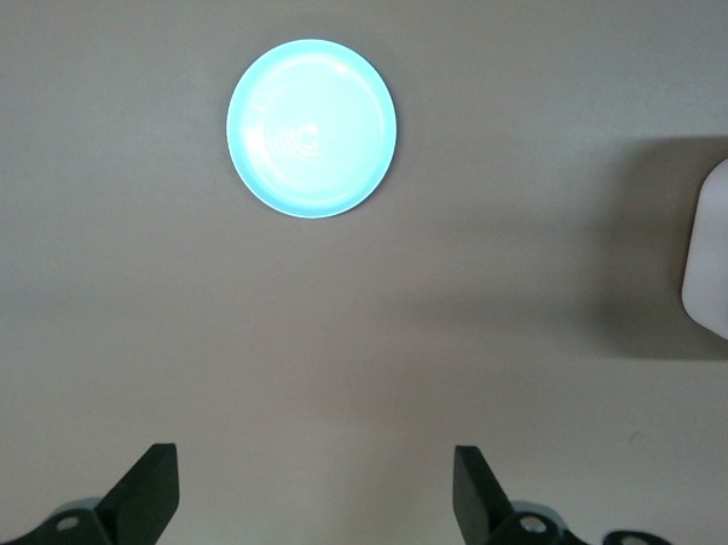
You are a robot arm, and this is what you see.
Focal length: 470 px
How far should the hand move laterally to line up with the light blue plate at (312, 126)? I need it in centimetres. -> left: 2.6
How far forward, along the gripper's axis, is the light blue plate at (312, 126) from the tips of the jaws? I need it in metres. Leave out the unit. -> 0.377
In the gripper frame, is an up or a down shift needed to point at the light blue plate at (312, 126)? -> up
